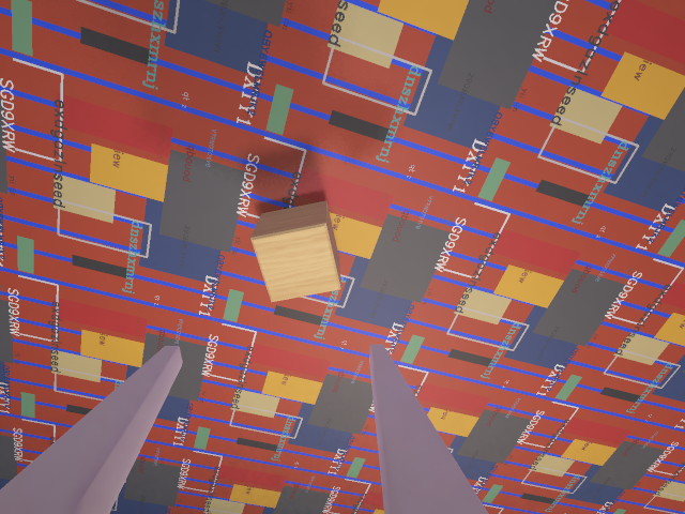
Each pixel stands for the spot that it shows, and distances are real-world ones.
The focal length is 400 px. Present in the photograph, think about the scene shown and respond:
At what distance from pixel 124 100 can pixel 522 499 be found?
1.729ft

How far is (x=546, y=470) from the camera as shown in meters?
0.419

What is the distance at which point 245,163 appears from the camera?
10.80 inches

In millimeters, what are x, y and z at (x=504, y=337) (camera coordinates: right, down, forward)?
(139, 69, 344)

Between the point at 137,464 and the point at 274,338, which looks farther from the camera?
the point at 137,464

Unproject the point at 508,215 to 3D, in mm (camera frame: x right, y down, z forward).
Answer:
(123, -30, 296)

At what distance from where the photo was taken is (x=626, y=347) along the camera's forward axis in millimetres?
352

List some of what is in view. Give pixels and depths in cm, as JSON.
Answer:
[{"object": "block", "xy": [298, 252], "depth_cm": 25.2}]

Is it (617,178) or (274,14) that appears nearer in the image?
(274,14)

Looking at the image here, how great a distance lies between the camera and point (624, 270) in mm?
319

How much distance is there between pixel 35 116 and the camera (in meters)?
0.258

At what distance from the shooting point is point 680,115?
269 millimetres

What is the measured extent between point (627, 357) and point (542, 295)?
112mm

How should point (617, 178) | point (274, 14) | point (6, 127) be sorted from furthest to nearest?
point (617, 178) > point (6, 127) > point (274, 14)

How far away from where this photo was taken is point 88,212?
286 millimetres

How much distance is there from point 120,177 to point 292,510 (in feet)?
1.240

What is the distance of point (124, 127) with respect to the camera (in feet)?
0.861

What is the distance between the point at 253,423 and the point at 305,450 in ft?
0.200
